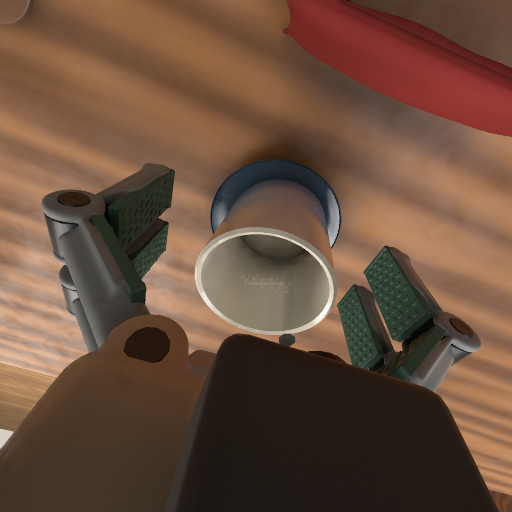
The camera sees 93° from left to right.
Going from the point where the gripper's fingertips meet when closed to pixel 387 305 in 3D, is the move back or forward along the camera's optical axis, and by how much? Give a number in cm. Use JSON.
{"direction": "back", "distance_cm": 2.6}

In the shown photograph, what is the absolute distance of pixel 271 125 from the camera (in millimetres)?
174

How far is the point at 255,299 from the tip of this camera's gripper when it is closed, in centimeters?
6.3

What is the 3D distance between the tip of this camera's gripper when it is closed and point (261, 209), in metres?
0.022

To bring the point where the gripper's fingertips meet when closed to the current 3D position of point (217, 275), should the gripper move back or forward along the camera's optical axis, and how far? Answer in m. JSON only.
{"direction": "forward", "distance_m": 0.035}

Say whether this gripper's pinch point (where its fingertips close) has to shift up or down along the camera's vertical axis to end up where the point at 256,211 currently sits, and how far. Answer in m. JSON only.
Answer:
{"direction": "up", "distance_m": 0.020}

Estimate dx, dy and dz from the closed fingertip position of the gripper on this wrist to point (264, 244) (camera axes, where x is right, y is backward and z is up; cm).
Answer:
(0.1, -8.2, 0.5)

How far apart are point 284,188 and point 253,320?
3.74 inches

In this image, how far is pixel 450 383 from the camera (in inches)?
13.22

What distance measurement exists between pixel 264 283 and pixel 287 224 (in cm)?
8.7

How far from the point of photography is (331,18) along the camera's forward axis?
0.253ft

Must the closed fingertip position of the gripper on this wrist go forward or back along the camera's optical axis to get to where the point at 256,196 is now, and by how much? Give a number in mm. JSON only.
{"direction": "forward", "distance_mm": 21}

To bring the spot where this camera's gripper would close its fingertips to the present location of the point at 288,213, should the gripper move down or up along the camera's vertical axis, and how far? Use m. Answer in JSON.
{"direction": "up", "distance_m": 0.019}

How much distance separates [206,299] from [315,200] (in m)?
0.105

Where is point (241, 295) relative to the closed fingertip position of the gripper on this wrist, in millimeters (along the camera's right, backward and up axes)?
(-18, -47, -35)

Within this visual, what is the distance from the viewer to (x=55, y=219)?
6.9 centimetres

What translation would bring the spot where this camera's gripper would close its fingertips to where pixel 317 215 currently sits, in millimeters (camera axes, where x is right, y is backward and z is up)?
(33, -21, 21)

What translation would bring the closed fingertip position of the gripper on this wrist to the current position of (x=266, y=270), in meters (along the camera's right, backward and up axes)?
(0.003, -0.078, -0.018)

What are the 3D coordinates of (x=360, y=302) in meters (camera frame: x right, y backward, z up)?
(0.058, -0.132, -0.026)

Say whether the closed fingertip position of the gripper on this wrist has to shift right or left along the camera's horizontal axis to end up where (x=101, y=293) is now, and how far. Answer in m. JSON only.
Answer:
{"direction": "left", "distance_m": 0.044}
